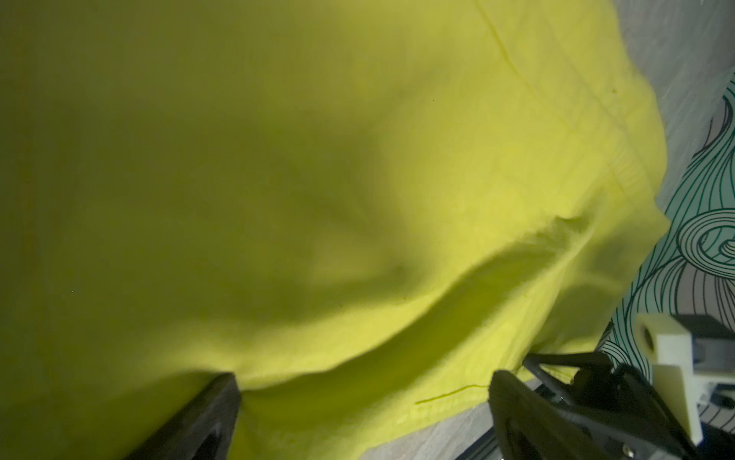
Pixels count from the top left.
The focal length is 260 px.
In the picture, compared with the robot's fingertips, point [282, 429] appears lower.
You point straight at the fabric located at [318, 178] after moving 0.02 m to the left and 0.06 m up.
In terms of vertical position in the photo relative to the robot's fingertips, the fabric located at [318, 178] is further up.
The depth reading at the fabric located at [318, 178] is 0.09 m.
